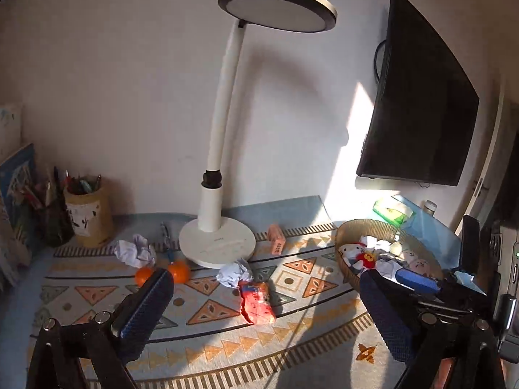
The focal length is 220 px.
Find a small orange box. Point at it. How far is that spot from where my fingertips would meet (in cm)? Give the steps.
Where the fingertips would meet: at (263, 263), depth ~ 13.1 cm
Small orange box: at (276, 237), depth ~ 44.5 cm
Ahead = object depth - fingertip depth = 44.5 - 13.1 = 31.4 cm
Right of the fingertips ~ 2.4 cm
Down from the fingertips ~ 3.0 cm
Straight-line distance = sqrt(ahead**2 + right**2 + down**2) = sqrt(31.4**2 + 2.4**2 + 3.0**2) = 31.6 cm
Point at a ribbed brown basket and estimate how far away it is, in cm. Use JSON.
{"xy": [350, 231], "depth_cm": 48.9}
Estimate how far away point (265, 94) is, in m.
0.441
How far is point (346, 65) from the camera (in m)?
0.467
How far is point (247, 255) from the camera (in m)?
0.419
